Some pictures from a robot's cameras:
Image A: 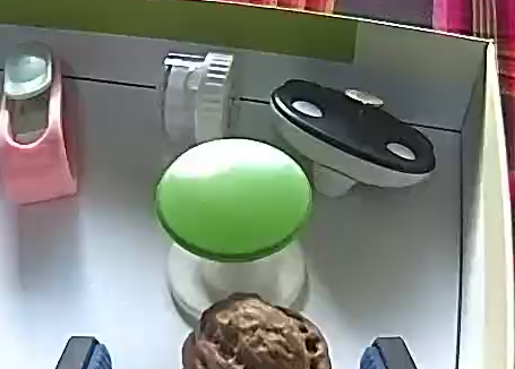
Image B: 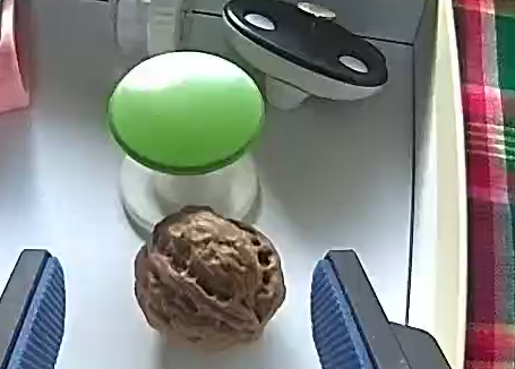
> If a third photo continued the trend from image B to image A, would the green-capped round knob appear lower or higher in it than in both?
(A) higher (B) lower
B
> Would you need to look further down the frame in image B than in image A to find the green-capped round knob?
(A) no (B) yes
A
